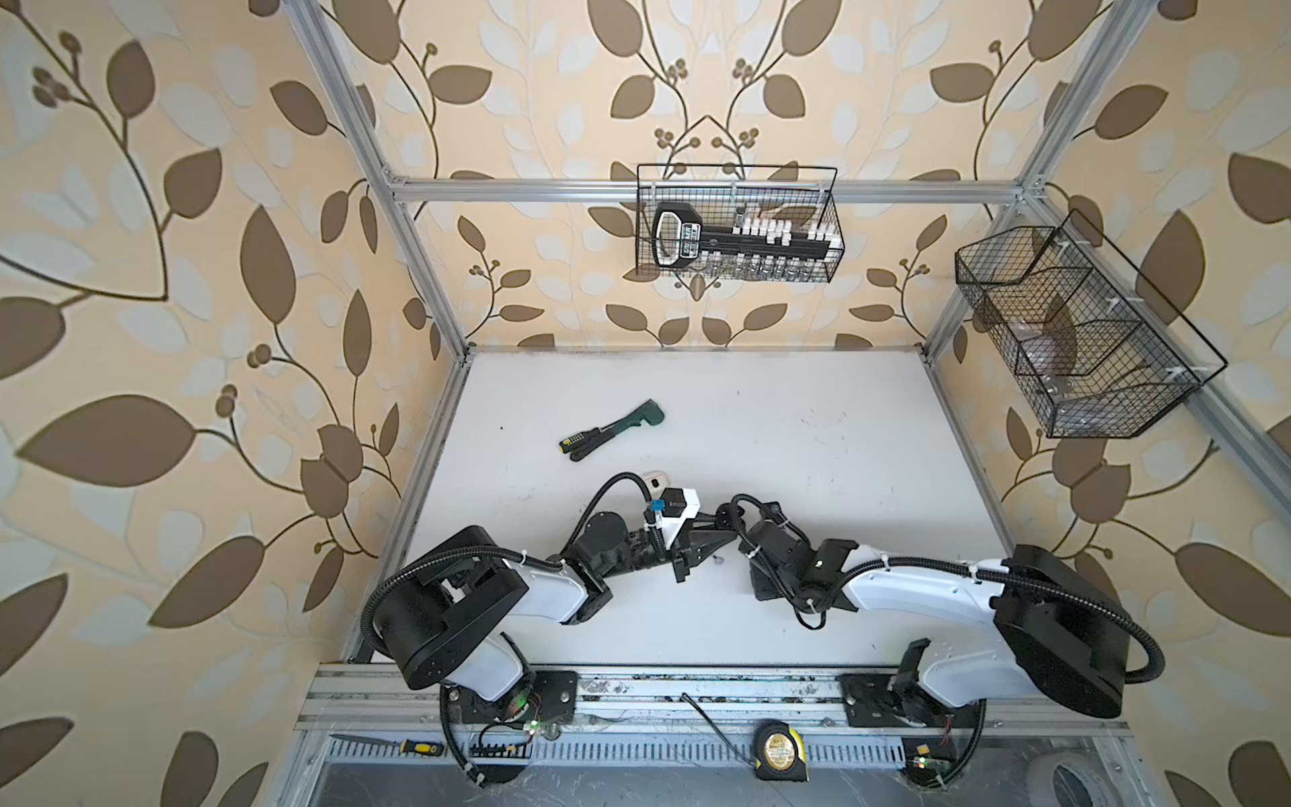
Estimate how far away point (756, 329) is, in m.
1.22
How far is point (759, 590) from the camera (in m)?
0.78
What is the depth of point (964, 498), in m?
0.97
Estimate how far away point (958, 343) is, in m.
1.18
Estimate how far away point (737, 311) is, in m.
1.18
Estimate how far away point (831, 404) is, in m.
1.11
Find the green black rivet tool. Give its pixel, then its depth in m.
(650, 414), 1.086 m
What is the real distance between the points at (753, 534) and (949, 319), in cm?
79.9
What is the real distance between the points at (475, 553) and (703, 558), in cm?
35.2
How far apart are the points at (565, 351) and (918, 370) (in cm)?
86.1
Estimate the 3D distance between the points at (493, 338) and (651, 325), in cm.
39.9
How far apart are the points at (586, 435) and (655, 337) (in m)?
0.33
